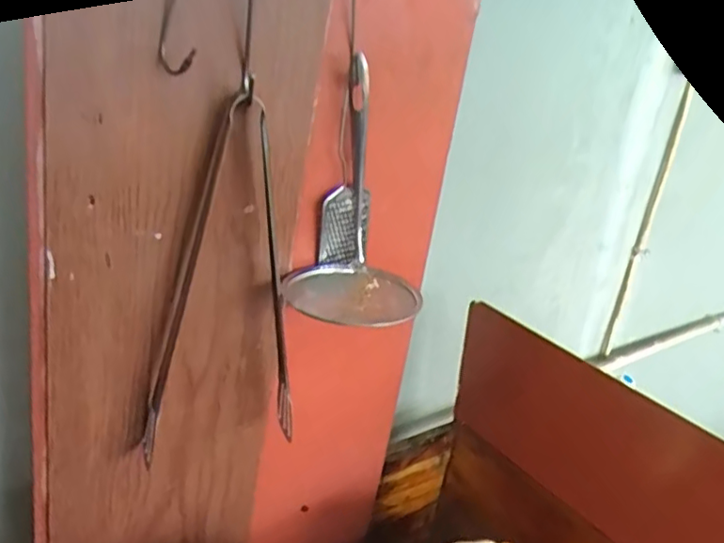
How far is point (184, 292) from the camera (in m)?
0.481
